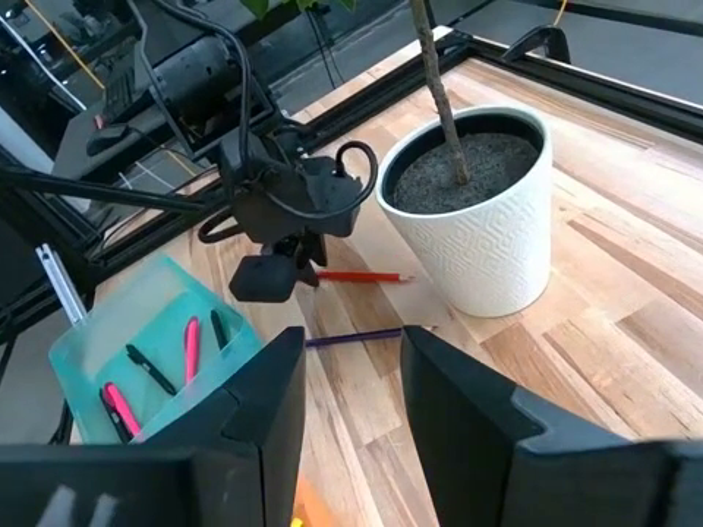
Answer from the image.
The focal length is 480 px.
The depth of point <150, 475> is 0.033m.
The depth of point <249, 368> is 0.079m.
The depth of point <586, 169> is 0.503m.
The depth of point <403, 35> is 3.339m.
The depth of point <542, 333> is 0.396m.
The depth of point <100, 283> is 0.779m.
